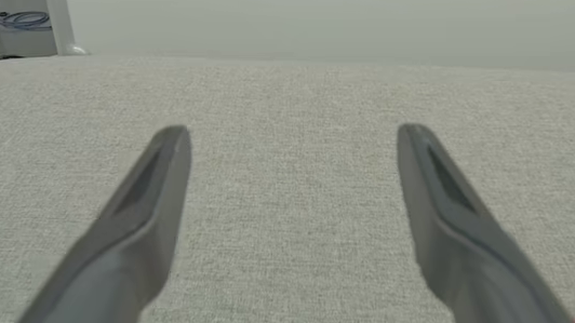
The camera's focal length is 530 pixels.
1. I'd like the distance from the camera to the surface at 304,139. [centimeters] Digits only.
34.7
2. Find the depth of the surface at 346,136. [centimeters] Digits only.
35.3
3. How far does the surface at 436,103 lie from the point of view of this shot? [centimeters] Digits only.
39.6
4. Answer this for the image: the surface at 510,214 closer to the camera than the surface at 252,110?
yes
